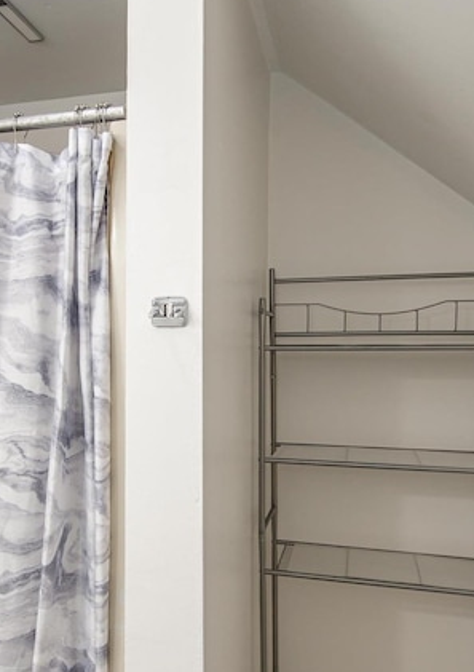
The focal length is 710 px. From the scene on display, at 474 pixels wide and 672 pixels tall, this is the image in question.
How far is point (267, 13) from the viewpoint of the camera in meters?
1.95

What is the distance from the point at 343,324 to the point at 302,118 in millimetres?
644

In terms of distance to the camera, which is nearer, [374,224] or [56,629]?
[56,629]

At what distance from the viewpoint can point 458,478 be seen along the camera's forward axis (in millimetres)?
2104

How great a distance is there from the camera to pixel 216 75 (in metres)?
1.38

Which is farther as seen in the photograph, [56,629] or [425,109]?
[425,109]

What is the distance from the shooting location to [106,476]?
124 cm

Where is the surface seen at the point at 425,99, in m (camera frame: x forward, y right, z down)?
(1.70, 0.40, -0.50)

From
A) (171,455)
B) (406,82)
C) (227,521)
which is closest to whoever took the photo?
(171,455)

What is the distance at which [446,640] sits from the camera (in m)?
2.07

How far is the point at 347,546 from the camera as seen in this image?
2.07 meters

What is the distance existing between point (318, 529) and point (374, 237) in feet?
2.93

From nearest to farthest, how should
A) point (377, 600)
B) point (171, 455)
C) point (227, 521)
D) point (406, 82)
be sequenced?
point (171, 455)
point (227, 521)
point (406, 82)
point (377, 600)

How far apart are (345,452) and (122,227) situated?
111 centimetres

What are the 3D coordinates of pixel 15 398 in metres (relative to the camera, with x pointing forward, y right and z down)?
(1.27, -0.41, 0.12)

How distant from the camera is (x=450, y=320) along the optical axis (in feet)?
7.12

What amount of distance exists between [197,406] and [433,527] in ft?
3.97

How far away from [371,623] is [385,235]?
1.17 meters

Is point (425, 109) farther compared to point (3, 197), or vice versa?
point (425, 109)

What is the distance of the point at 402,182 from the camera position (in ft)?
7.33

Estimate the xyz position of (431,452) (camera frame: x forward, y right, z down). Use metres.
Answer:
(2.08, 0.55, 0.35)

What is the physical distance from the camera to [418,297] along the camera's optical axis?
2.19 meters

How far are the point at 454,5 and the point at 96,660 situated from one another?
4.10 feet
